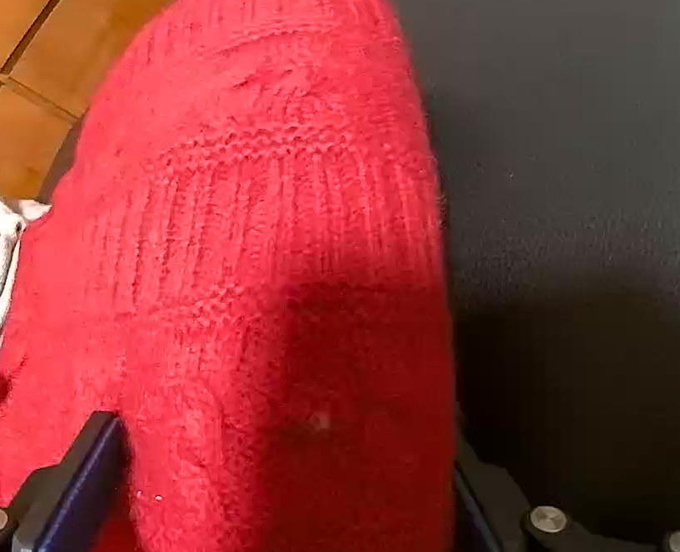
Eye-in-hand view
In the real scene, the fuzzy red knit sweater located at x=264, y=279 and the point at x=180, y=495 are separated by 4.2 centimetres, point to point.
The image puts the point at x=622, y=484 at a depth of 9.6 centimetres.
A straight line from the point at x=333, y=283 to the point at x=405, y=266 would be 1.4 centimetres long.
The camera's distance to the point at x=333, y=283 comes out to 9.0 centimetres.
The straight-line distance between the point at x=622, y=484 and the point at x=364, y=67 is 11.1 centimetres.
